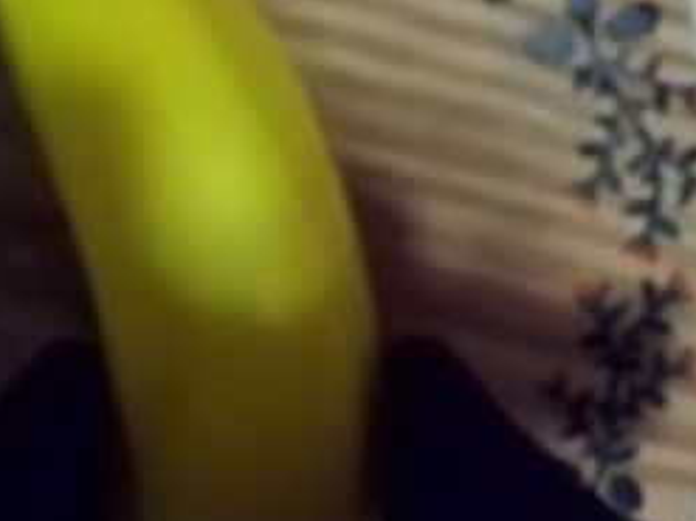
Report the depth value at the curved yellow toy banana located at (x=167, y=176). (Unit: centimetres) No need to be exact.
About 11 cm.
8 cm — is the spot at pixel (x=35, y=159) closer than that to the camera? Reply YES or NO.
NO.
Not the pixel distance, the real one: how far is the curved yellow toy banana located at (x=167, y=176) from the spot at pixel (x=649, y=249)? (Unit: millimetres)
About 68 mm.
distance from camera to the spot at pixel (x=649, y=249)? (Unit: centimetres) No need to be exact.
About 14 cm.
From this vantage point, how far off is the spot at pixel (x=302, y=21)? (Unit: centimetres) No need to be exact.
About 13 cm.
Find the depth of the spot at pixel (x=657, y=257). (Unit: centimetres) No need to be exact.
About 14 cm.
